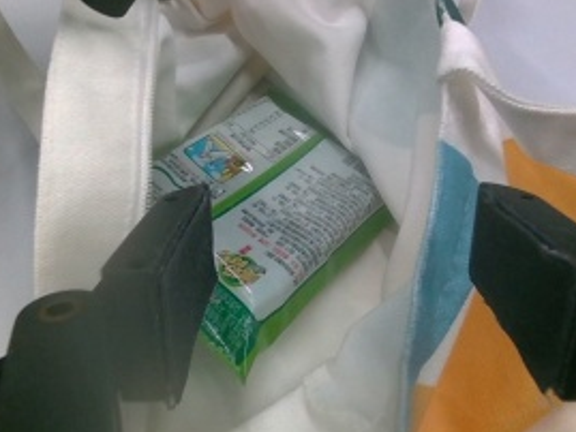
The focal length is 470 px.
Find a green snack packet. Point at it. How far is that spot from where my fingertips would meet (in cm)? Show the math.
Where the fingertips would meet: at (338, 214), depth ≈ 11.2 cm
Green snack packet: at (277, 210), depth ≈ 20.6 cm
Forward = object depth - fingertip depth = 20.6 - 11.2 = 9.4 cm
Right of the fingertips ≈ -1.9 cm
Down from the fingertips ≈ 0.4 cm
Distance = √(forward² + right² + down²) = √(9.4² + (-1.9)² + 0.4²) = 9.6 cm
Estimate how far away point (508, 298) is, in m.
0.086
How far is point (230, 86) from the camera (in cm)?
27.2
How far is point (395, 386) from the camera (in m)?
0.148
